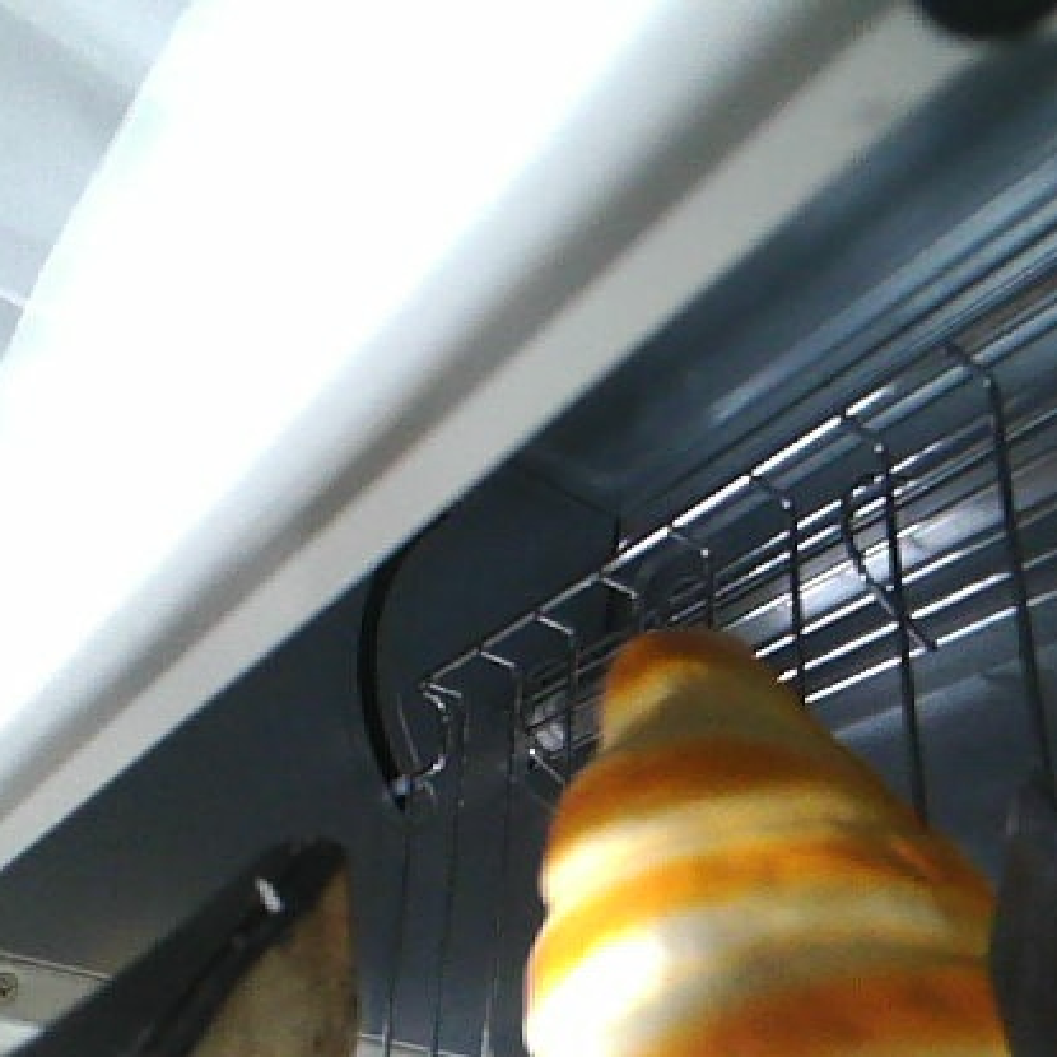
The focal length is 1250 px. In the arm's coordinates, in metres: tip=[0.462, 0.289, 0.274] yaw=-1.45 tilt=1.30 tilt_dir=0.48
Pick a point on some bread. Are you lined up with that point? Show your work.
Bread: pixel (767, 1037)
Where the gripper would land if lowered vertically: (671, 926)
Error right in the image ≈ -0.013 m, after correcting for the viewing angle (in raw pixels, the point is right of the landing spot)
Error up in the image ≈ 0.000 m
Image right, in the arm's axes = (cos(yaw), sin(yaw)) = (cos(-1.45), sin(-1.45)) = (0.121, -0.993)
Image up, in the arm's axes = (-sin(yaw), cos(yaw)) = (0.993, 0.121)
Move = error right * image right + error up * image up = -0.013 * (0.121, -0.993) + 0.000 * (0.993, 0.121) = (-0.002, 0.013) m
New position = tip + move = (0.462, 0.289) + (-0.002, 0.013) = (0.460, 0.302) m
Distance to move = sqrt((-0.002)^2 + 0.013^2) = 0.013 m
Lined up (within 0.02 m)? 0.013 < 0.02, so yes
